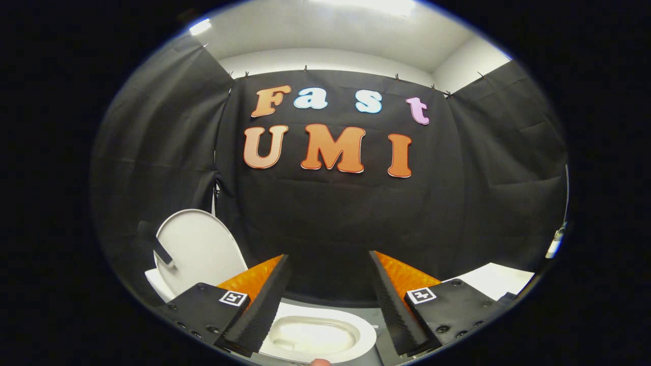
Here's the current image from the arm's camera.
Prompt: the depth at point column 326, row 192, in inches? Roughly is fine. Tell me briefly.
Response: 42 in.

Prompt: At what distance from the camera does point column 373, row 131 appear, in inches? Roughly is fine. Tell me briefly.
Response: 41 in from the camera.

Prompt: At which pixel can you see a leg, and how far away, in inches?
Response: I don't see the leg anywhere in the frame.

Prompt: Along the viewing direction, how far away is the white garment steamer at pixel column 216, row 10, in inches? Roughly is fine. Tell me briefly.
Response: I don't see any white garment steamer in this image.

